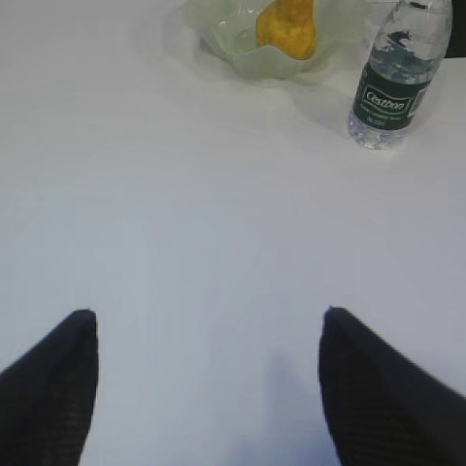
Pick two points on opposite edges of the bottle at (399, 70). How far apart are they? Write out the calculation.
Actual span ~ 5.8 cm
Opposite edges: (368, 58), (430, 82)
Apparent span = sqrt((430 - 368)**2 + (82 - 58)**2) = 66 px
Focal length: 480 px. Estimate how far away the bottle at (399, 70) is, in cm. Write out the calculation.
Depth = focal length * actual span / apparent span = 480 * 5.8 / 66 = 42.2 cm
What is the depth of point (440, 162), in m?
0.478
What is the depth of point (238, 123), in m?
0.508
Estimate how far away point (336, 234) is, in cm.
41.9
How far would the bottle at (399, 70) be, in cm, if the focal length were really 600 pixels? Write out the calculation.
Depth = focal length * actual span / apparent span = 600 * 5.8 / 66 = 52.7 cm
